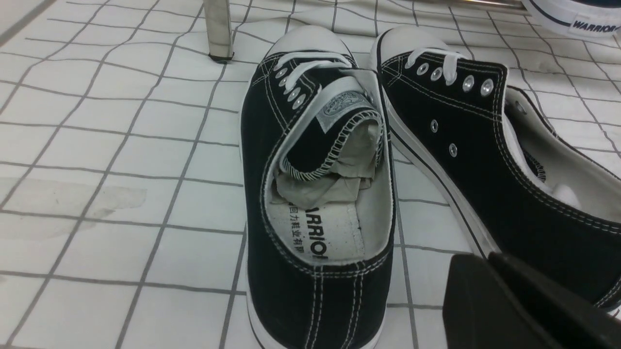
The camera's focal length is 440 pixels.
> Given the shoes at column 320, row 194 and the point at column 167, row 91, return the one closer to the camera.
the shoes at column 320, row 194
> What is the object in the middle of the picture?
A black and white canvas shoe
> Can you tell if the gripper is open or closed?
Not clearly from this view
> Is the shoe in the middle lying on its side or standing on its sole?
It is standing upright on its sole.
